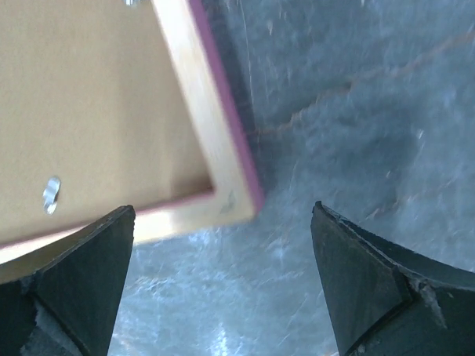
| gripper advance to level with the brown rectangular board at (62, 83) | 3.0 inches. |
| the brown rectangular board L-R distance from jaws | Left 3.5 inches. |
